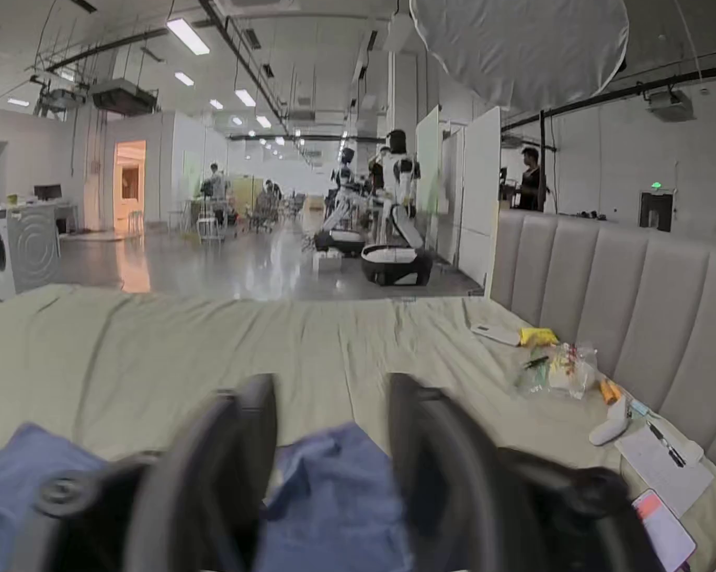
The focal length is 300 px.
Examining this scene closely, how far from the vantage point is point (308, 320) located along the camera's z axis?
0.876 m

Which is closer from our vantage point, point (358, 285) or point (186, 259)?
point (358, 285)

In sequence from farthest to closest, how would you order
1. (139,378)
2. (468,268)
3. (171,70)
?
(171,70)
(468,268)
(139,378)

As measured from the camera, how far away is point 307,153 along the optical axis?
6.664 m

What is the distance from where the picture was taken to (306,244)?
5.071 meters

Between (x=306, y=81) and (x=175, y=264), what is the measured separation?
6009mm

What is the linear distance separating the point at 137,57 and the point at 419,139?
6756 millimetres

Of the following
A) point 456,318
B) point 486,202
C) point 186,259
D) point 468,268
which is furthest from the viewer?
point 186,259

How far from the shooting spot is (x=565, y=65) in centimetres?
69.4

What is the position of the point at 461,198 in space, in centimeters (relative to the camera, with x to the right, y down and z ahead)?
(127.3, -103.7, 337.0)

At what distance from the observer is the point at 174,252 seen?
4.143 meters

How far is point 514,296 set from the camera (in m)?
0.945

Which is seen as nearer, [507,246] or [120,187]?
[507,246]

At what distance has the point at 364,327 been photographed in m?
0.859

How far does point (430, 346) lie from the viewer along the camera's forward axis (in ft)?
2.466

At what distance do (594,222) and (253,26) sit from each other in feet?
24.377

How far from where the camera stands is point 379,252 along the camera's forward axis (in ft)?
9.774

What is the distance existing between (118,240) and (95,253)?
3.935 feet

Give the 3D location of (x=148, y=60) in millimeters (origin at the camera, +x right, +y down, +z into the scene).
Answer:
(-4977, -5280, 4429)

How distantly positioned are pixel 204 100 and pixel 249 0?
16.238 feet

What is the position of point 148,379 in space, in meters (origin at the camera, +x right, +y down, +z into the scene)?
(-0.419, 0.204, 0.490)

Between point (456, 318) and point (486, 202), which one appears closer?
point (456, 318)

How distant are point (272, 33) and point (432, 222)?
5648 millimetres
